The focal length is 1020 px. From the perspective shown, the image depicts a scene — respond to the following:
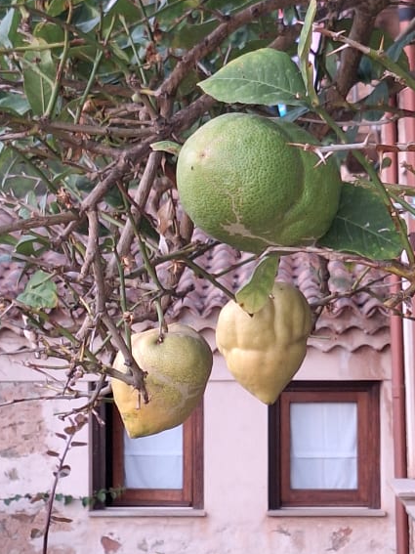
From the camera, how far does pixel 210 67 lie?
1.55 meters

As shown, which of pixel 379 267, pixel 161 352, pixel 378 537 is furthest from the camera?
pixel 378 537

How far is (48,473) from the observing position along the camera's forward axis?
19.9 ft

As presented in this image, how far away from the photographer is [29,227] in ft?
3.09

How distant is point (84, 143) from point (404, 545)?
4579 millimetres

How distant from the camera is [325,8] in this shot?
1.29m

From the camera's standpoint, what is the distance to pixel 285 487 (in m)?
6.21

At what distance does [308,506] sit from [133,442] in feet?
3.70

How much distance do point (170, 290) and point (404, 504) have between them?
144 inches

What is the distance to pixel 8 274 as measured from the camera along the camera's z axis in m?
6.12

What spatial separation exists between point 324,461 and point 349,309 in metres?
1.05

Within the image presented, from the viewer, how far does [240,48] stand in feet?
4.66

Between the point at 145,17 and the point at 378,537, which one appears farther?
the point at 378,537

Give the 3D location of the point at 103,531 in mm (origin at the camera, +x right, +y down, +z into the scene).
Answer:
(-614, 1502, 5983)

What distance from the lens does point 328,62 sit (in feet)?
6.20

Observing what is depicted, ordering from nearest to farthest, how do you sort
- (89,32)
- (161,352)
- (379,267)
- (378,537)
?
(379,267)
(161,352)
(89,32)
(378,537)

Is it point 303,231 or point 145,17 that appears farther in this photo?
point 145,17

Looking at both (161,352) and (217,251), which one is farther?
(217,251)

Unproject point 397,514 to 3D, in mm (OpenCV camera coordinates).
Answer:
(1023, 1273, 5404)

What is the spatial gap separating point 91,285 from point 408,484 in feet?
13.5

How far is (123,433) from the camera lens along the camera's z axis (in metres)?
6.28

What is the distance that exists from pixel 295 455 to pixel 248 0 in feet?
16.6

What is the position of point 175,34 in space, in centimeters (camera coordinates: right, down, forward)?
(-4, -32, 138)
